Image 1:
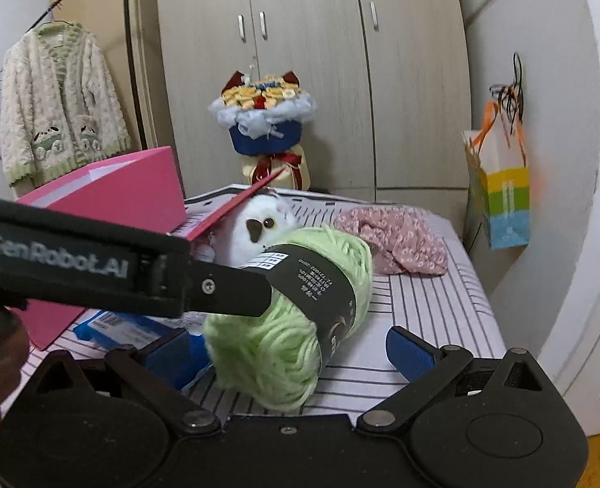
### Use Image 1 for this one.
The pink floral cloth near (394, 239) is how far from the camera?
10.5in

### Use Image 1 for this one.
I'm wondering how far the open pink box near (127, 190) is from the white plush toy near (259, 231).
7.1in

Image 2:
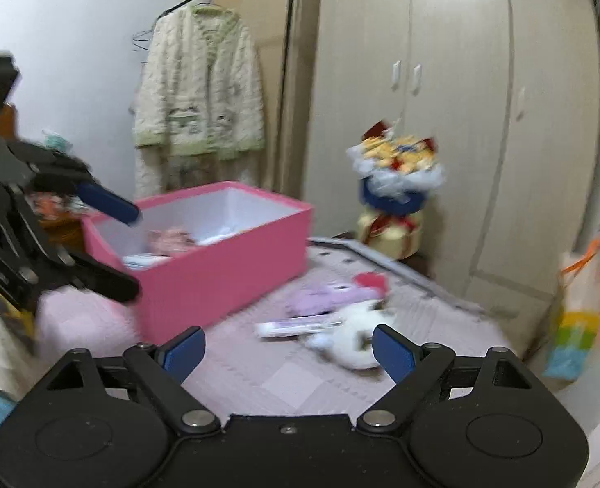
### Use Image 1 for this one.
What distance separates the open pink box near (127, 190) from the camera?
11.9in

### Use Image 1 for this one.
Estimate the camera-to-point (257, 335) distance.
4.9in

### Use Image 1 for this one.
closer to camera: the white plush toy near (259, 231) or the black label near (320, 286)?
the black label

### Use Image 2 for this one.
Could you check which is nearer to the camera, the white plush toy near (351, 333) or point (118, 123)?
the white plush toy near (351, 333)

